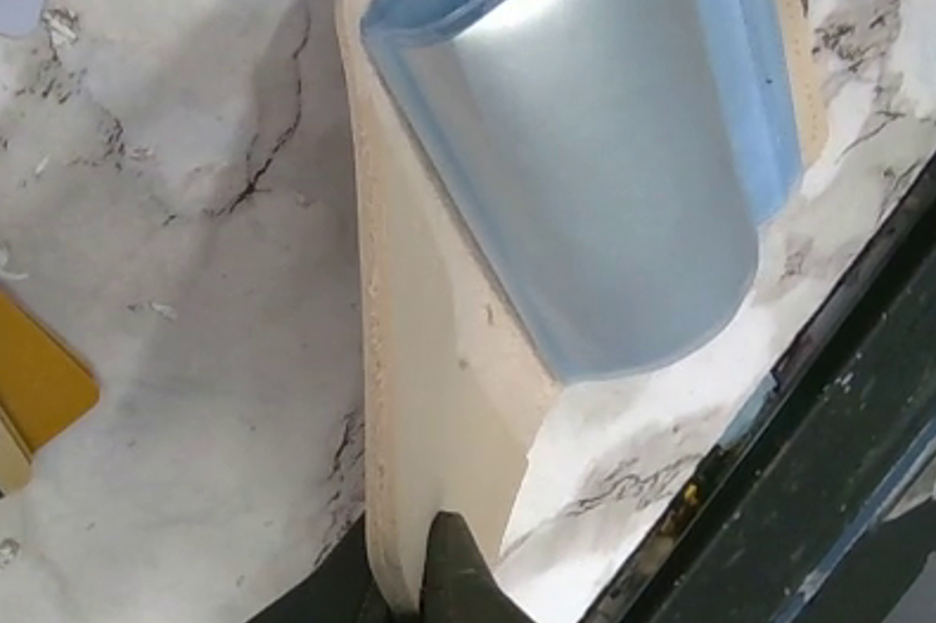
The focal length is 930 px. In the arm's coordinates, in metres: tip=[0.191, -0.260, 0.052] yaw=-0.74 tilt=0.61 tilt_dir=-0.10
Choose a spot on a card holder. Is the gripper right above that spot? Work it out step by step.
Card holder: at (579, 58)
Where the gripper would land: (318, 425)
Error right in the picture ~ 0.032 m
Error up in the picture ~ 0.069 m
Picture right, in the arm's axes = (cos(yaw), sin(yaw)) = (cos(-0.74), sin(-0.74)) = (0.738, -0.674)
Picture up, in the arm's axes = (-sin(yaw), cos(yaw)) = (0.674, 0.738)
Move = error right * picture right + error up * picture up = 0.032 * (0.738, -0.674) + 0.069 * (0.674, 0.738) = (0.070, 0.029) m
Goal = tip + move = (0.191, -0.260) + (0.070, 0.029) = (0.261, -0.231) m
Distance to move = sqrt(0.070**2 + 0.029**2) = 0.076 m
Lined up (within 0.02 m)? 0.076 >= 0.02, so no
